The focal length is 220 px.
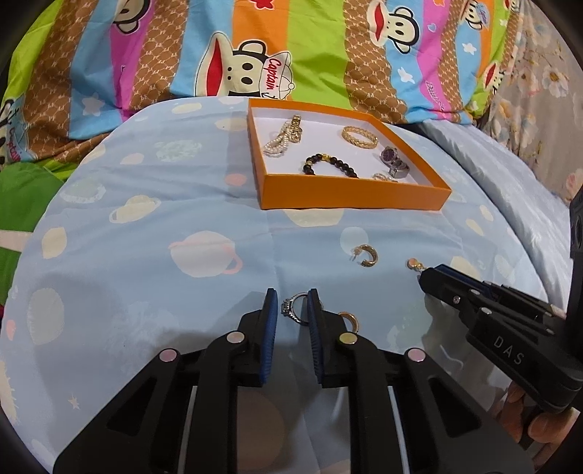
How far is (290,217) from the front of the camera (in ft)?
0.56

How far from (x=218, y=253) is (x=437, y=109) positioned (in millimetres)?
707

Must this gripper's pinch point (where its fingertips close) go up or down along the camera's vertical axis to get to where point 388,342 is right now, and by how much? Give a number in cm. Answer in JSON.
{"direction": "down", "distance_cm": 3.0}

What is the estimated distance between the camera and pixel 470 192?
291 mm

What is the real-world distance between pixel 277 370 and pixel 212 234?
0.10 m

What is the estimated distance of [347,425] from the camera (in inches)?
3.31

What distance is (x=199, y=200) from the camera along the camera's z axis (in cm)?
16.7

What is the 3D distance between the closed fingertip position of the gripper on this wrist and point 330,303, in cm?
2.5

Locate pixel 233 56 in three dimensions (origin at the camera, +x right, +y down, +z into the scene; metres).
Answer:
(-0.118, -0.367, 0.336)

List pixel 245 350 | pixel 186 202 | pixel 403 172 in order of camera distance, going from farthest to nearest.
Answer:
pixel 403 172, pixel 186 202, pixel 245 350

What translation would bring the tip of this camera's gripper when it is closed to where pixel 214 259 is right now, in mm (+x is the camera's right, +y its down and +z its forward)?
(-49, -21, 6)

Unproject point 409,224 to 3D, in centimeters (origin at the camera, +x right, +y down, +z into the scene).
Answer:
(11.2, -1.2, 19.1)

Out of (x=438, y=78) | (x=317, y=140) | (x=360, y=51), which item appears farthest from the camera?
(x=438, y=78)

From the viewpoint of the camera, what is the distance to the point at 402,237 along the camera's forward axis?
17.8cm

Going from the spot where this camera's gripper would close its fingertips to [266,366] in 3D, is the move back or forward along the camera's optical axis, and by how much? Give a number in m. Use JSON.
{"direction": "back", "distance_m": 0.065}

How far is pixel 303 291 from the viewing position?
134 millimetres

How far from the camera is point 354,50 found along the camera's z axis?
0.41 meters

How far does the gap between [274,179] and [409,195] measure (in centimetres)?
13.1

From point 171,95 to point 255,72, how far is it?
185 mm

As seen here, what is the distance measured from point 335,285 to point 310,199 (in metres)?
0.07

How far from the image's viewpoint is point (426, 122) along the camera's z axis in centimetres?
44.0

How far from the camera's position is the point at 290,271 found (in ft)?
0.46

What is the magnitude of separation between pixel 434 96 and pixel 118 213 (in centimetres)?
82.0

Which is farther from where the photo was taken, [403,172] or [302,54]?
[302,54]

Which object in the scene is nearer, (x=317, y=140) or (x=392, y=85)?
(x=317, y=140)

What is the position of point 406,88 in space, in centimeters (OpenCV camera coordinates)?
(31.9, -41.1, 46.2)

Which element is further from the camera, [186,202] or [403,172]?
[403,172]
